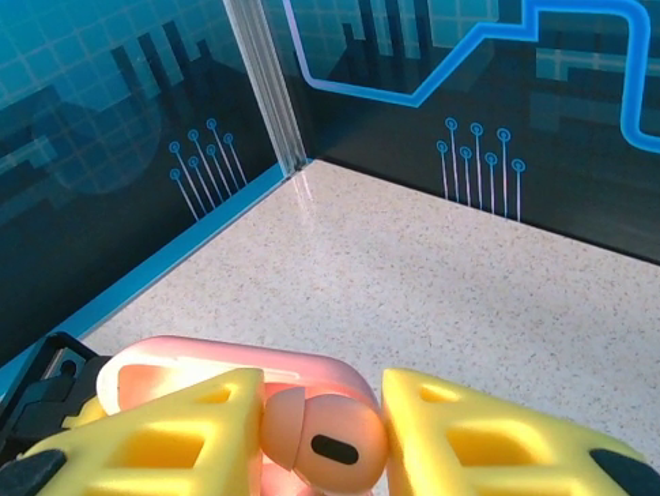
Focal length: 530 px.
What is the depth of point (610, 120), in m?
0.541
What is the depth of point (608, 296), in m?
0.572
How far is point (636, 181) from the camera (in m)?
0.556
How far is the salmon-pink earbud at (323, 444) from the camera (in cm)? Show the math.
Physical size ≈ 1.8 cm
Edges: (276, 463), (382, 422)
Size in pixels = sqrt((382 - 276)^2 + (463 - 422)^2) = 114 px
Depth = focal length * physical size / size in pixels = 530 * 1.8 / 114 = 8.4 cm
